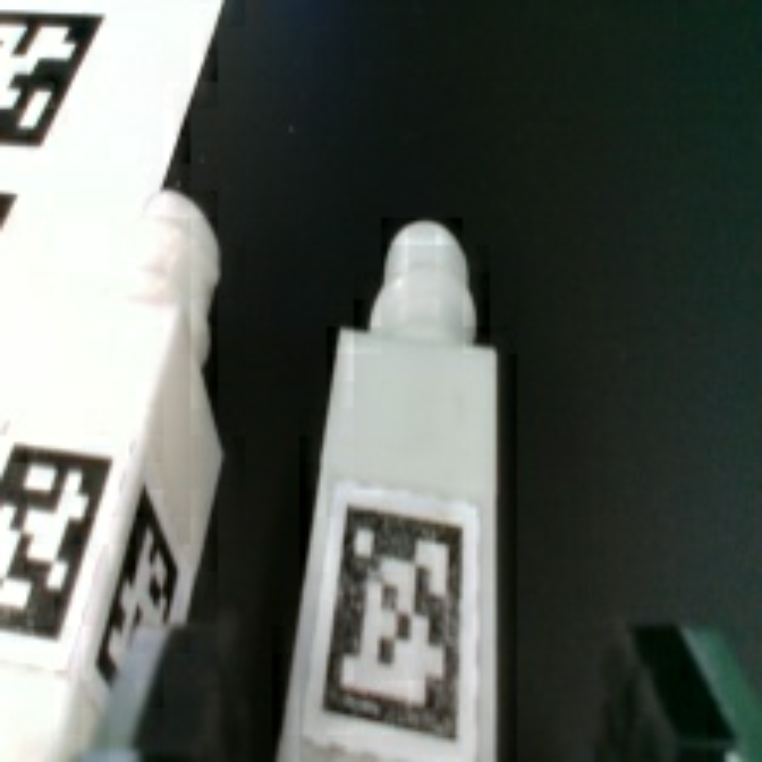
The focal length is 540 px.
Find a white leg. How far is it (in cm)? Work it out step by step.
Location: (416, 511)
Edges: (316, 489), (496, 497)
Span in pixels = sqrt((496 - 316)^2 + (497 - 489)^2) = 180 px
Real span ≈ 3.0 cm
Distance = focal length * real span / span in pixels = 540 * 3.0 / 180 = 9.0 cm
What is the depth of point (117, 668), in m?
0.089
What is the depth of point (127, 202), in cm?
16.5
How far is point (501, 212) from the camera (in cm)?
15.9
